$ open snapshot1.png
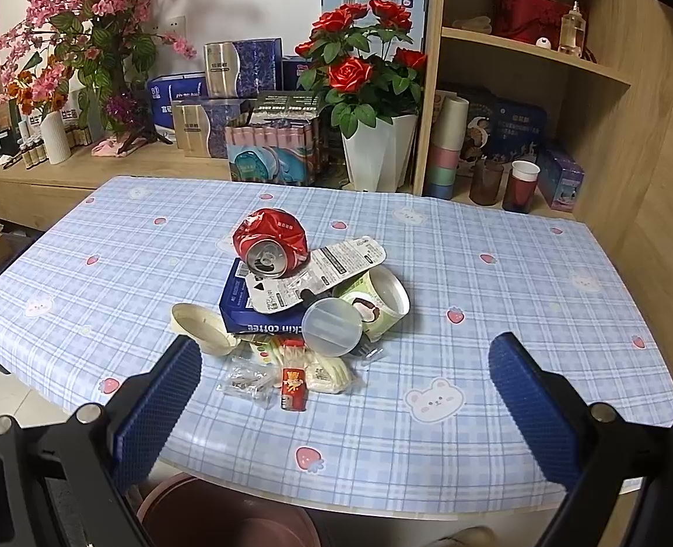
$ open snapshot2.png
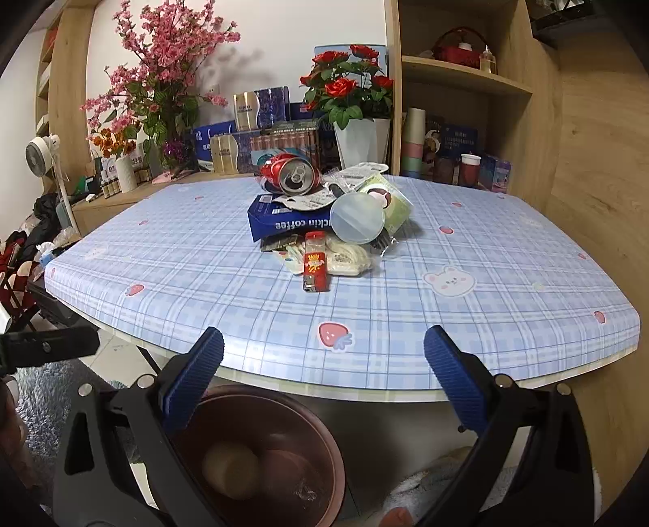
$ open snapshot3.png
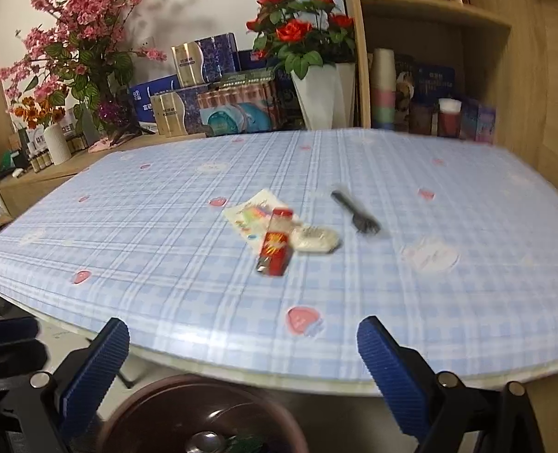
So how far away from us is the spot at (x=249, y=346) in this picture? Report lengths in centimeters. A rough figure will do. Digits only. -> 20
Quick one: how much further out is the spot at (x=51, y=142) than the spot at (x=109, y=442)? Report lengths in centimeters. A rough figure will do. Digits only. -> 73
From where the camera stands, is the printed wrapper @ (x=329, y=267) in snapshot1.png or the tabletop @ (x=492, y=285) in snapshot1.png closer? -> printed wrapper
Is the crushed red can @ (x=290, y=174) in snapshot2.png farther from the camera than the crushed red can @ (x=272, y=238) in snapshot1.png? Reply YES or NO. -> NO
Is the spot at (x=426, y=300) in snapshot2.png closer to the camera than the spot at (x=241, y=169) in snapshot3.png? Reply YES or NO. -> YES
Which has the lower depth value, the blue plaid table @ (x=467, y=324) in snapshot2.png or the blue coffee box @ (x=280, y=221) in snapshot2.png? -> blue plaid table
